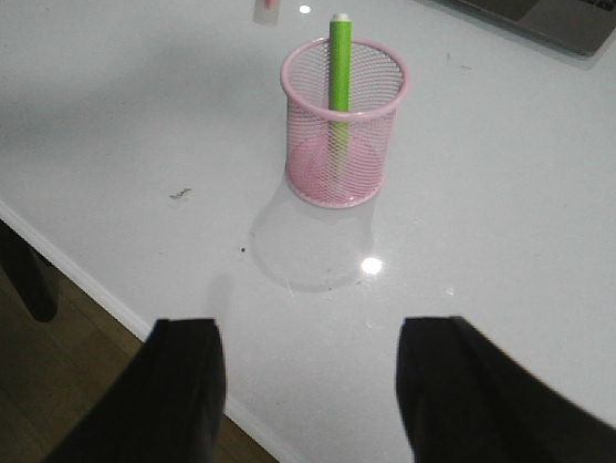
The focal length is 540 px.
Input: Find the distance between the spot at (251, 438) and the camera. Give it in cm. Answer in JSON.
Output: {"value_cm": 33.0}
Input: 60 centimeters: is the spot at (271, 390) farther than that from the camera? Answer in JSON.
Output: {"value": false}
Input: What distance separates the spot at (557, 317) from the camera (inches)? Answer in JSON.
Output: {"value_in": 15.0}
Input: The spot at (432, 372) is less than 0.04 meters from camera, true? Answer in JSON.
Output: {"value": false}
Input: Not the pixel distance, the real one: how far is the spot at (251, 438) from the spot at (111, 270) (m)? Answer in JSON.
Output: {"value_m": 0.155}
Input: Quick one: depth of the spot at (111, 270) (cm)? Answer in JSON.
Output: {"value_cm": 39.0}
